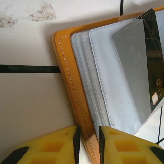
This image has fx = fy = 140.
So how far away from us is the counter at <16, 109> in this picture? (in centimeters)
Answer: About 7.0cm.
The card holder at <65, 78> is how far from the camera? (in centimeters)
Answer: About 8.0cm.
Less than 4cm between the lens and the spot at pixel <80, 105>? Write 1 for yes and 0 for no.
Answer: 0
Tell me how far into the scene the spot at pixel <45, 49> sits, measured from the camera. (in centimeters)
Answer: About 7.6cm.
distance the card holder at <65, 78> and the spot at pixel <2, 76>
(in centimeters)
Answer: About 3.2cm.
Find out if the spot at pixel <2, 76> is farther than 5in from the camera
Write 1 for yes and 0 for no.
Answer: 0
